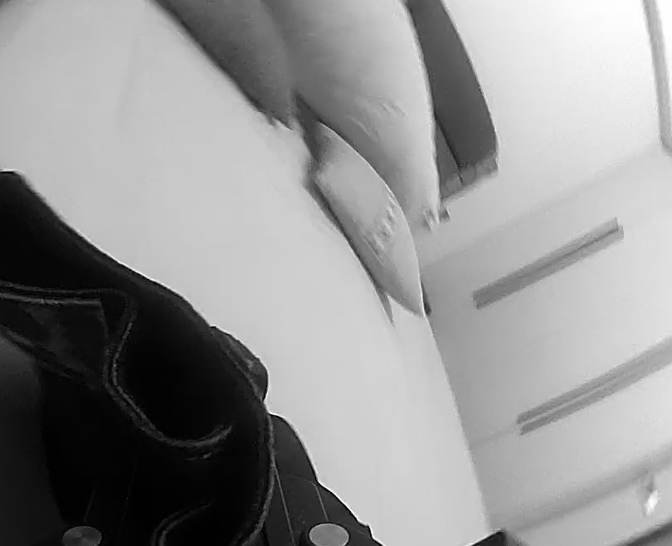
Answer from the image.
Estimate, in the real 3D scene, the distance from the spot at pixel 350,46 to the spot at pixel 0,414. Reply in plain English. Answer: The distance is about 1.33m.
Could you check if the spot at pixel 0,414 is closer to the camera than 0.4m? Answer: Yes
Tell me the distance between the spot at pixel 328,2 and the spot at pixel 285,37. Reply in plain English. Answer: It comes to 0.16m.
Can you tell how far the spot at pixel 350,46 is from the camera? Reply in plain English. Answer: Its depth is about 1.34m.
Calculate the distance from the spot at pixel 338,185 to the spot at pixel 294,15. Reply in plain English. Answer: I get 0.49m.
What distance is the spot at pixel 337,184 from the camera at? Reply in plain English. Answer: 1.30m or so.
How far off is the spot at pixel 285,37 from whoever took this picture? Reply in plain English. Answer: The camera is 1.32m from the spot at pixel 285,37.
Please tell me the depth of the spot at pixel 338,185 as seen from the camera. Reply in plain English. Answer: Roughly 1.30m from the viewpoint.
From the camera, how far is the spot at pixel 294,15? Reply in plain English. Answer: Roughly 1.29m from the viewpoint.
